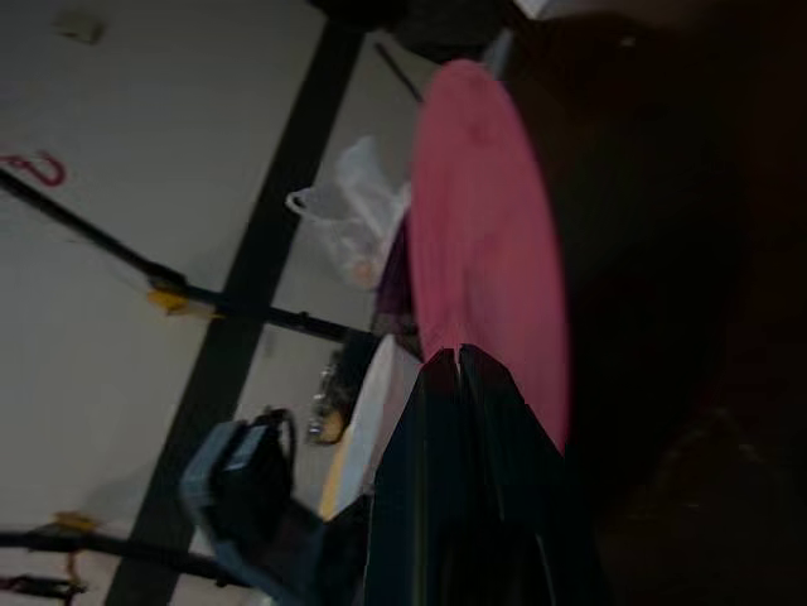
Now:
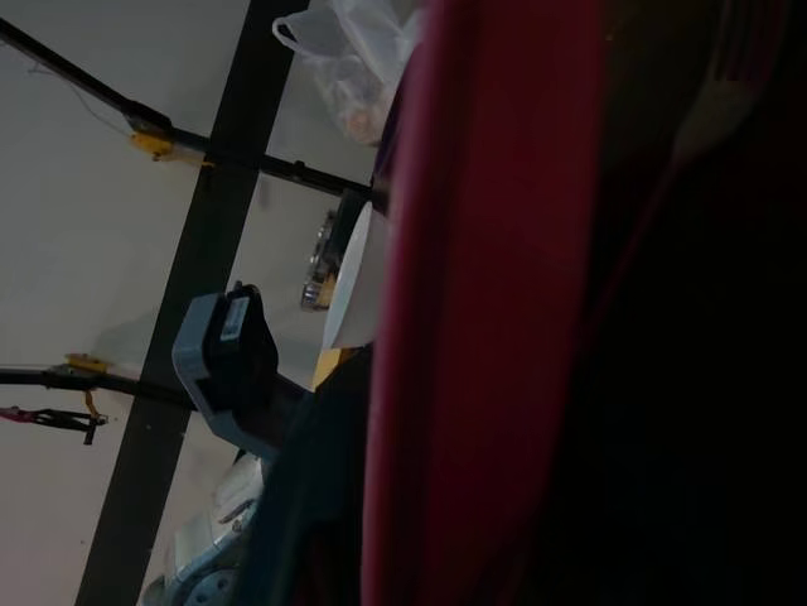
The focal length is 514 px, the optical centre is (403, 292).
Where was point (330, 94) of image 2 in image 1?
[336, 248]
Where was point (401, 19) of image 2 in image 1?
[394, 189]
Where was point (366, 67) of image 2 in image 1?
[366, 227]
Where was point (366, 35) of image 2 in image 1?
[366, 202]
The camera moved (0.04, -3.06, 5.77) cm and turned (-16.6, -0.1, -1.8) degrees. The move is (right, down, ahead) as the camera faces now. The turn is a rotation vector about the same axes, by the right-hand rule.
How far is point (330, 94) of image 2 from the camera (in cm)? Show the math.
Same point in image 1: (336, 248)
Lens distortion: small
With the camera's turn undone = (336, 248) rotated by (16.6, 0.1, 1.8) degrees = (336, 87)
Parallax in y = 87 - 94 = -7 px, too small to triangulate
Depth ≈ 74.6 cm
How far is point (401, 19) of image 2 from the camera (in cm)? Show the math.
Same point in image 1: (394, 189)
Lens distortion: small
With the camera's turn undone = (394, 189) rotated by (16.6, 0.1, 1.8) degrees = (400, 19)
Parallax in x = 400 - 401 = -1 px, too small to triangulate
Depth ≈ 59.8 cm
